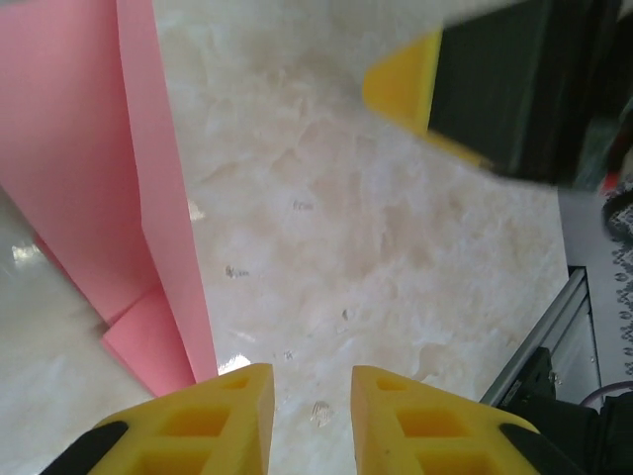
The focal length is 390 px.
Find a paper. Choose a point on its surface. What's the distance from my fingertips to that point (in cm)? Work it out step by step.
Where the fingertips would meet: at (313, 383), depth ≈ 9.4 cm
Paper: at (90, 198), depth ≈ 14.3 cm
Forward = object depth − fingertip depth = 14.3 − 9.4 = 4.9 cm
Right of the fingertips ≈ -8.2 cm
Down from the fingertips ≈ -5.0 cm
Straight-line distance = √(forward² + right² + down²) = √(4.9² + (-8.2)² + (-5.0)²) = 10.8 cm
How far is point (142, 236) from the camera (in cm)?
15.6
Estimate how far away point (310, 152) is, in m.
0.217
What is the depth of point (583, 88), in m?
0.115
